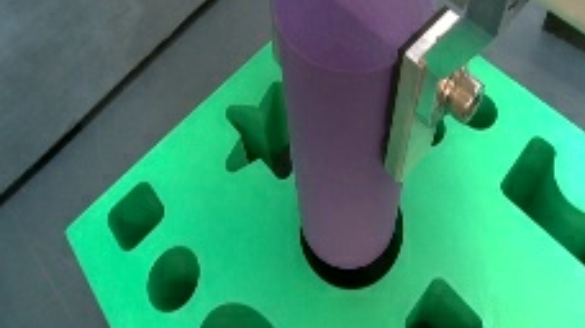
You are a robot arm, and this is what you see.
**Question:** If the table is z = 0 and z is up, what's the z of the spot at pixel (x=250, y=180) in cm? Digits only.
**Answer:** 4.8

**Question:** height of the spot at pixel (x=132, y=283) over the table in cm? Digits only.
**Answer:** 4.8

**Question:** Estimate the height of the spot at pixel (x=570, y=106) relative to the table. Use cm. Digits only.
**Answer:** 0.0

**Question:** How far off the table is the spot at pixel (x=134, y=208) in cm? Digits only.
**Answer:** 3.8

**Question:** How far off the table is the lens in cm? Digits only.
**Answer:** 22.8

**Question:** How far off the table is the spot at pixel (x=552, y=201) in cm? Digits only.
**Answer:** 3.9

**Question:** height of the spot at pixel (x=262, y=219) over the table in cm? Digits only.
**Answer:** 4.8

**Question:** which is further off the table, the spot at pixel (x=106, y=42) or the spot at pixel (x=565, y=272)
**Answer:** spot at pixel (x=565, y=272)

